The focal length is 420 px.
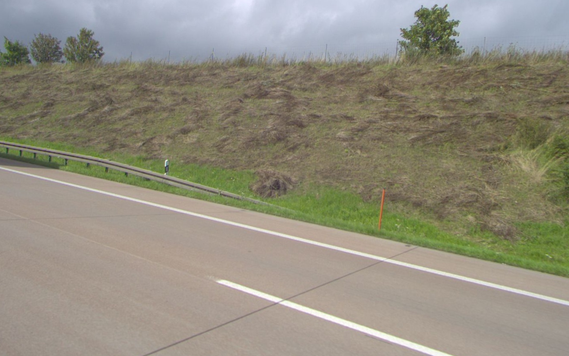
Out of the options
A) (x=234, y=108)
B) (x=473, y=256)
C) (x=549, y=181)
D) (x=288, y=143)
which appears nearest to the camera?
(x=473, y=256)

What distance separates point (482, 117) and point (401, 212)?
7589mm

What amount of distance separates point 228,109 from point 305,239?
60.4 feet

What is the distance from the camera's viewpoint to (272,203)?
16.2 metres

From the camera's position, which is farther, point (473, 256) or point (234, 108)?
point (234, 108)

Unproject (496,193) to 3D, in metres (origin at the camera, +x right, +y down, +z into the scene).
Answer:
(7.41, 0.53, 15.05)

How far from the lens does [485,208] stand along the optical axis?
14.4m

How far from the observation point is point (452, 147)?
1801cm

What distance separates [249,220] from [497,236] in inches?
308

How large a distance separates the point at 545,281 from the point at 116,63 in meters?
41.8

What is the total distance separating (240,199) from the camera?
14087 millimetres

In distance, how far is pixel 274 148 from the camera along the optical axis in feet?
69.1

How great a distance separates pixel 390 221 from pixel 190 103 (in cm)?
1845

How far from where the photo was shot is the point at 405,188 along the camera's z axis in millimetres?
16226

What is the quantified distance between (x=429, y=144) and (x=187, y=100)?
17150 millimetres

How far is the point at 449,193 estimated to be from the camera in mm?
15476

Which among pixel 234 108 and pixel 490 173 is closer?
pixel 490 173

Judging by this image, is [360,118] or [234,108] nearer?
[360,118]

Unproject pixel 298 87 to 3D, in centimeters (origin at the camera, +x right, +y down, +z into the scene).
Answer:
(84, -560, 2712)

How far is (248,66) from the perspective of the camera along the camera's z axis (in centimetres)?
3335

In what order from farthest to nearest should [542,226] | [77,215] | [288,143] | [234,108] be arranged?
[234,108] > [288,143] > [542,226] > [77,215]

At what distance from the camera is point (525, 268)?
9.39 meters

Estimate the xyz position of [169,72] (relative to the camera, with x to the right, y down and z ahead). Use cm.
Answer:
(-992, -873, 3600)
